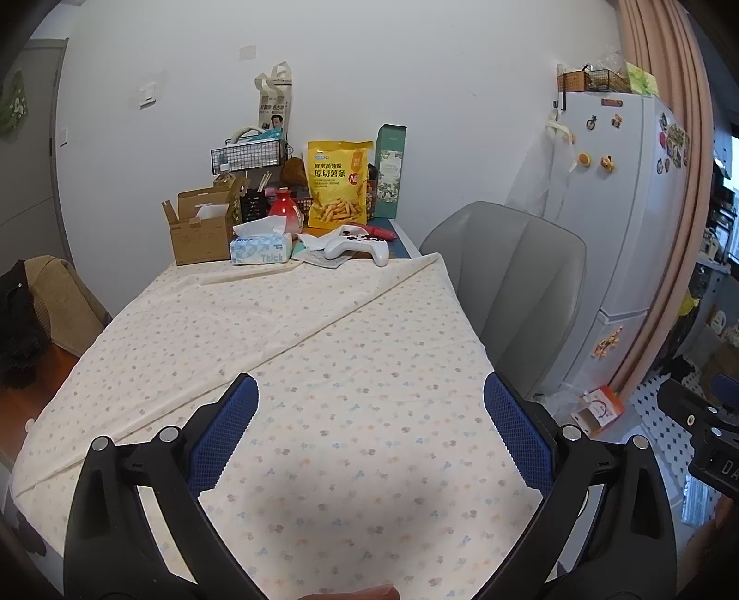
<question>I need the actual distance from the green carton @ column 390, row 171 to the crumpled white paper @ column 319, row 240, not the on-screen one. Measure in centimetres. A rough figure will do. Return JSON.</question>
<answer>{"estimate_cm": 44}</answer>
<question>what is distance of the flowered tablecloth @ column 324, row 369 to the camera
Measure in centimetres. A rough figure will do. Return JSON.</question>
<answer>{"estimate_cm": 37}</answer>
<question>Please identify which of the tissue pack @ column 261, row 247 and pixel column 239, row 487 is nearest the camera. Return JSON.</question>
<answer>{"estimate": "pixel column 239, row 487"}</answer>
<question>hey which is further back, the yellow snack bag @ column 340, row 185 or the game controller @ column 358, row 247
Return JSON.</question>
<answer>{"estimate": "yellow snack bag"}</answer>
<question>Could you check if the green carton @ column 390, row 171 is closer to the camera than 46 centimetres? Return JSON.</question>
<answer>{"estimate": false}</answer>
